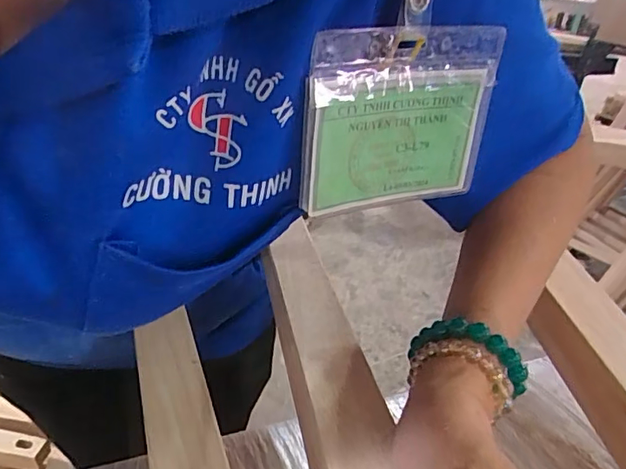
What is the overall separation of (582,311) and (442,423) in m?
0.188

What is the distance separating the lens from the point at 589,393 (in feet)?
1.052

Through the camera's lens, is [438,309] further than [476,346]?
Yes

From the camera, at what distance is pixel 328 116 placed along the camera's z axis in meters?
0.217

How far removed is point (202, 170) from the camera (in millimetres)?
217

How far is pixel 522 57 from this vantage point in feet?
0.855

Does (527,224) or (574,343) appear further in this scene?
(574,343)

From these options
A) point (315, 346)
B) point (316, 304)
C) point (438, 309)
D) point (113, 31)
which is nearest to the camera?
point (113, 31)

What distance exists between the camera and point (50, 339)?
396mm

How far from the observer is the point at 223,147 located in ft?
0.696

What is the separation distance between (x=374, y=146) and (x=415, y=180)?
0.033m

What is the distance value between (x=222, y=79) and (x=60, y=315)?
0.128m

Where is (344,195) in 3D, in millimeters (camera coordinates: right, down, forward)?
(15, -18, 241)

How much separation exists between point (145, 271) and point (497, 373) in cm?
16.2

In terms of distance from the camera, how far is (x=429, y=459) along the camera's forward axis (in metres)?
0.195

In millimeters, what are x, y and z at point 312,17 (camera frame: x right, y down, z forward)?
(0, -80, 191)

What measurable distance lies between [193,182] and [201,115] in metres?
0.028

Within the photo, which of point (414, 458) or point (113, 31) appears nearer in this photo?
point (113, 31)

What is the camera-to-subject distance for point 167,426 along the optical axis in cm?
27.2

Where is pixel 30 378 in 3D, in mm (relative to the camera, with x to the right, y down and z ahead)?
(-280, 143, 513)

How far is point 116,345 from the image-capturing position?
0.408 m

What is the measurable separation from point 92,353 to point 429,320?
1396 millimetres

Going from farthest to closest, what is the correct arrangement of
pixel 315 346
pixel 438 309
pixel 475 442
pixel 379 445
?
1. pixel 438 309
2. pixel 315 346
3. pixel 379 445
4. pixel 475 442
